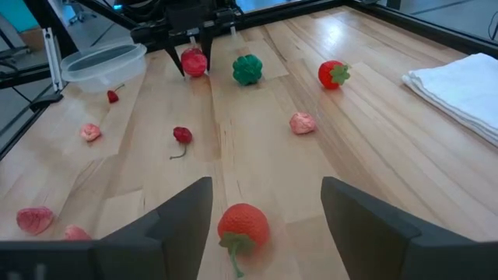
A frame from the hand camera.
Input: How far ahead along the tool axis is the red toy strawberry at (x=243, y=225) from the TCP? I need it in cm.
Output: About 5.8 cm.
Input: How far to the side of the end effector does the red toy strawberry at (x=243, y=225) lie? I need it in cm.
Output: Left: 1.3 cm.
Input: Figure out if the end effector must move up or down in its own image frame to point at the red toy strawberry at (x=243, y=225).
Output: Down.
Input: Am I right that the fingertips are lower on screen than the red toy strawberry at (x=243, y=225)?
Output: No.
